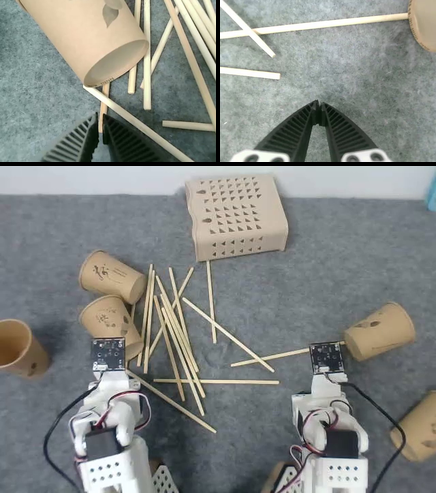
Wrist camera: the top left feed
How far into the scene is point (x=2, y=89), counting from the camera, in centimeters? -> It's 16 cm away.
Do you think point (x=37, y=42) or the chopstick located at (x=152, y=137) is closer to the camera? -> That would be the chopstick located at (x=152, y=137).
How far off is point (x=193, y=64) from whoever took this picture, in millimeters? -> About 134 mm from the camera.
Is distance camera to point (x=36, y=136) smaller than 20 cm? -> Yes
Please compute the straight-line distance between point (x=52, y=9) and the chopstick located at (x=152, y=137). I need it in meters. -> Roughly 0.10 m.
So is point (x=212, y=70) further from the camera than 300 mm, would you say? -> No
